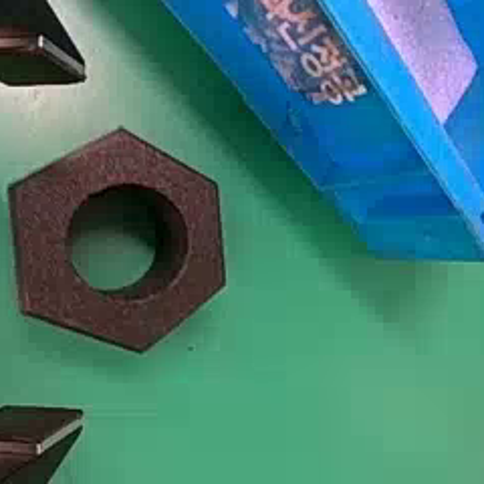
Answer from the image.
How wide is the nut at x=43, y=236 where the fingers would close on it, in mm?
around 84 mm

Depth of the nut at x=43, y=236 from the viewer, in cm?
around 16.6 cm

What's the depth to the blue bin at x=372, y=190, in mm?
around 272 mm

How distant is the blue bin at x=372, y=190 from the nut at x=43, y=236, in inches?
around 7.2 in

